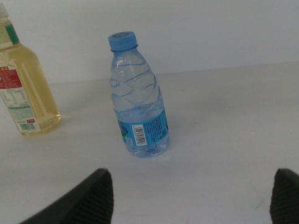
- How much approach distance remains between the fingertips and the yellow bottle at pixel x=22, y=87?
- The yellow bottle at pixel x=22, y=87: 317 millimeters.
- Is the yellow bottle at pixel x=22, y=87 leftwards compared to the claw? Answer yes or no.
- yes
